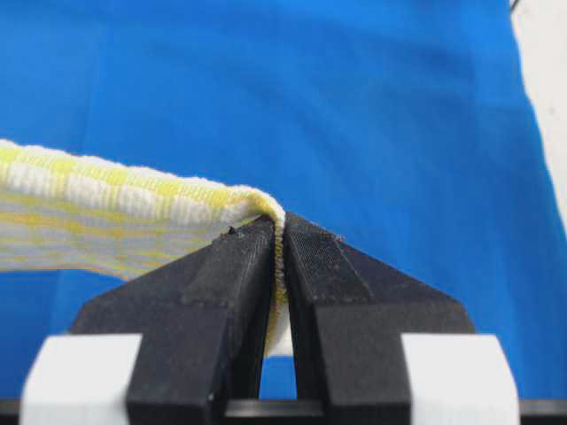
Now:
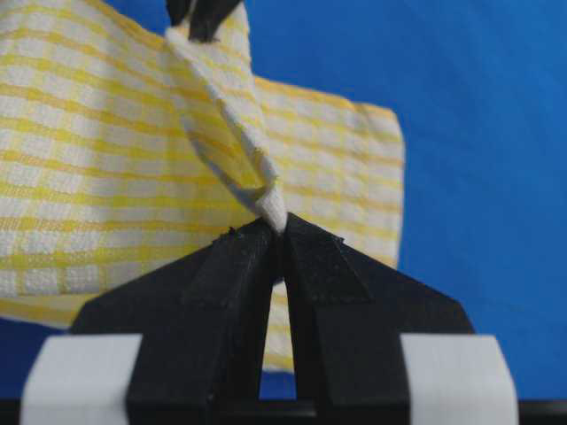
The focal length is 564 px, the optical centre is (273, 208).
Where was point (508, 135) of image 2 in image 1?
hidden
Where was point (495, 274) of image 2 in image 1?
out of view
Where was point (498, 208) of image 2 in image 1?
hidden
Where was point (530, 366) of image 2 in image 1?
out of view
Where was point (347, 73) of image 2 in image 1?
hidden
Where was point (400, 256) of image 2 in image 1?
out of view
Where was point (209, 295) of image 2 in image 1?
on the gripper
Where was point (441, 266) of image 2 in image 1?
out of view
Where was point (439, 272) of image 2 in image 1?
out of view
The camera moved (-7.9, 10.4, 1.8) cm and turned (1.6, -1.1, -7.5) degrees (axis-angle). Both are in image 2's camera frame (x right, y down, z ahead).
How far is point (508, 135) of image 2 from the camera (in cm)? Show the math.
Match in image 1: hidden, so can't triangulate
Depth by eye ~ 31.5 cm
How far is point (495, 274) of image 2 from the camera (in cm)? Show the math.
Match in image 1: out of view, so can't triangulate
Depth by eye ~ 27.6 cm
